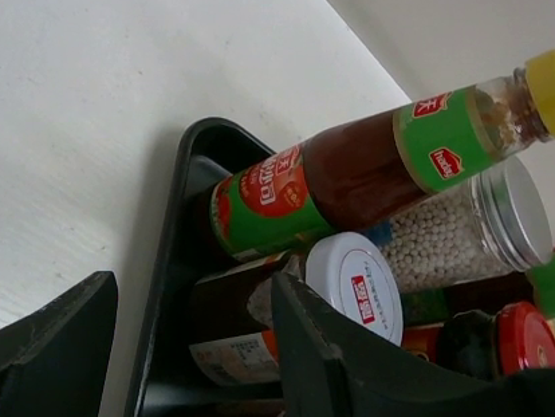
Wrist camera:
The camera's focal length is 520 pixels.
<question>Depth of point <535, 208> from the viewer?
1) 188 mm 2) 126 mm 3) 282 mm 4) 84 mm</question>
<answer>3) 282 mm</answer>
<question>Looking at this photo, is point <140, 200> farther from the camera than point <507, 44>?
1) Yes 2) No</question>
<answer>2) No</answer>
<question>Compute the depth of point <103, 314> in camera coordinates.
1) 235 mm 2) 133 mm</question>
<answer>2) 133 mm</answer>
<question>What depth would a depth sensor at the camera report for point <244, 71>?
1) 389 mm 2) 771 mm</question>
<answer>1) 389 mm</answer>
